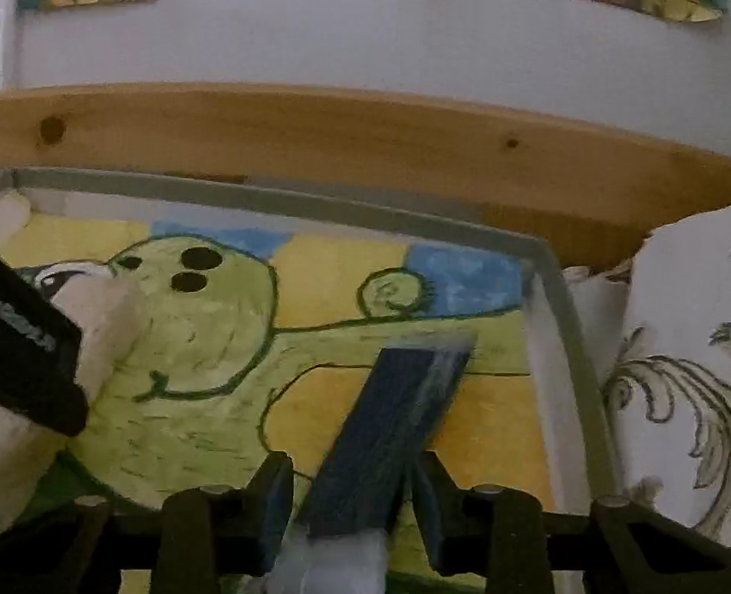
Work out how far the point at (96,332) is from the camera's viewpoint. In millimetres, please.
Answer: Maybe 212mm.
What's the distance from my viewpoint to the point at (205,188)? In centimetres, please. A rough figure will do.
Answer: It's about 33cm away.
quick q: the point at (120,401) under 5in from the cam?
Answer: No
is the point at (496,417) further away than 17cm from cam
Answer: Yes
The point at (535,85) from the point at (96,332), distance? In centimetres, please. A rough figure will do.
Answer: 31cm
